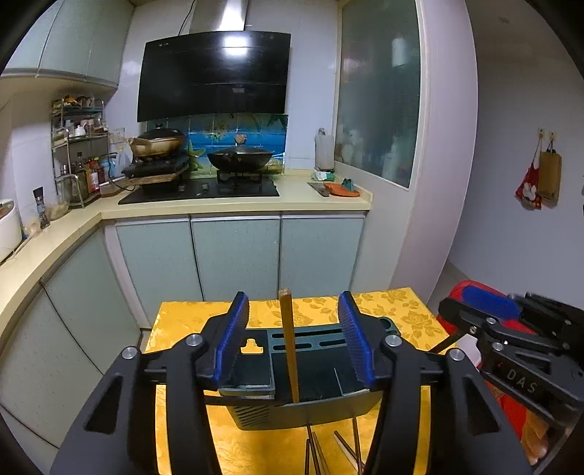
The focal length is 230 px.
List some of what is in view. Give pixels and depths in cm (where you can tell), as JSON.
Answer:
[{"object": "yellow flower-patterned tabletop", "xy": [256, 446]}, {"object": "slim brown wooden chopstick", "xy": [289, 344], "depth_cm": 14.0}, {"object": "dark grey-green plastic utensil holder", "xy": [310, 369], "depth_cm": 23.6}]

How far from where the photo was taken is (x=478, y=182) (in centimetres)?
147.3

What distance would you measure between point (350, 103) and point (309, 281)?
98.4cm

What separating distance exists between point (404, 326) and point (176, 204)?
0.86 m

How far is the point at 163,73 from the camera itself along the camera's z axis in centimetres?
81.5

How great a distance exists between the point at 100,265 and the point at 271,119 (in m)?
1.20

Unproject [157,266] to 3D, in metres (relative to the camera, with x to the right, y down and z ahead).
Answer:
(-0.598, 0.104, 0.879)

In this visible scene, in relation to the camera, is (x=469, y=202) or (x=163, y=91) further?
(x=469, y=202)

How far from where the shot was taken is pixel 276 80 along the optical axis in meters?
0.98

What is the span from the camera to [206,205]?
0.81 metres

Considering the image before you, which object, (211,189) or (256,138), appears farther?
(256,138)

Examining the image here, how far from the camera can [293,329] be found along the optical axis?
13.4 cm

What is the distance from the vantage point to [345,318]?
0.339ft

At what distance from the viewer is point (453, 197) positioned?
700 mm

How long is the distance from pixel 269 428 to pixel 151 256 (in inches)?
34.19

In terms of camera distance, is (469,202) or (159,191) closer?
(159,191)

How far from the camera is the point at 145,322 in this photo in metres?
1.02

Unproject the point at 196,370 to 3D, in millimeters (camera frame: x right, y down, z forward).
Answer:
(-32, 43, 62)
